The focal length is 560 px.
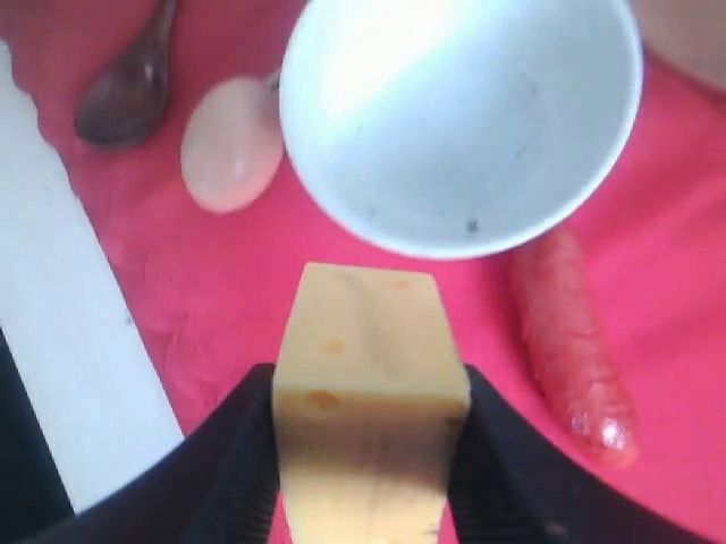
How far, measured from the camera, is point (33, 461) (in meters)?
0.265

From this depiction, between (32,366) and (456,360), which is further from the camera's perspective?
(32,366)

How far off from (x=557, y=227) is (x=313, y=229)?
0.106 m

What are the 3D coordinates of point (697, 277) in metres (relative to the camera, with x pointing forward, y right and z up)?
(0.226, 0.135, -0.011)

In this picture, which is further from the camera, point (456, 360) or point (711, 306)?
point (711, 306)

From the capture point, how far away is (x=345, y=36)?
0.231 m

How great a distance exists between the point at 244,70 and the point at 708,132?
0.693 ft

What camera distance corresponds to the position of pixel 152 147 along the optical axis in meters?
0.279

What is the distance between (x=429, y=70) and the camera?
0.833 ft

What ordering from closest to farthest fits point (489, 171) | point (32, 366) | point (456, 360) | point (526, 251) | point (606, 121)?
point (456, 360), point (606, 121), point (526, 251), point (489, 171), point (32, 366)

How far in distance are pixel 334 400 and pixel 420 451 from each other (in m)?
0.020

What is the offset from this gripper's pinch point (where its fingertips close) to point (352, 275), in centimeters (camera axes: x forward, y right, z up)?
(0.9, -0.3, 2.7)

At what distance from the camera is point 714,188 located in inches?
9.11

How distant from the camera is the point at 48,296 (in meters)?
0.280

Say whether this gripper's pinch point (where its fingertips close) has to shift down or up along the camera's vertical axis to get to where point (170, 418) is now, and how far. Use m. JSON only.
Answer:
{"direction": "down", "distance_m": 0.043}

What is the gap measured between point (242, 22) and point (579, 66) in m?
0.165

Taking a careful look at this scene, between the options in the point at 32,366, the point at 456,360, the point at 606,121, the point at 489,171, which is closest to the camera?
the point at 456,360

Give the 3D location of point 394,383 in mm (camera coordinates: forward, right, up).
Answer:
(94, 6, -23)

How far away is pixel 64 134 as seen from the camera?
0.287m

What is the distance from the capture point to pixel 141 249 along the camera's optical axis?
0.270 m

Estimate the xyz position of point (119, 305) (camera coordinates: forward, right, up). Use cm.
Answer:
(27.1, -11.6, -2.7)

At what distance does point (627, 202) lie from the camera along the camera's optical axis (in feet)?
0.775

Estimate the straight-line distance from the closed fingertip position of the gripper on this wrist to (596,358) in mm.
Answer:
119

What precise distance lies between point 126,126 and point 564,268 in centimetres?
21.3

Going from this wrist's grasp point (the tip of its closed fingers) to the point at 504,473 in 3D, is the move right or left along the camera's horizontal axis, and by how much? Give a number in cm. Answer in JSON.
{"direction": "right", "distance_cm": 1.8}

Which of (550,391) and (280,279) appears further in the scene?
(280,279)

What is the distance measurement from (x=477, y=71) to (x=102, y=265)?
7.88 inches
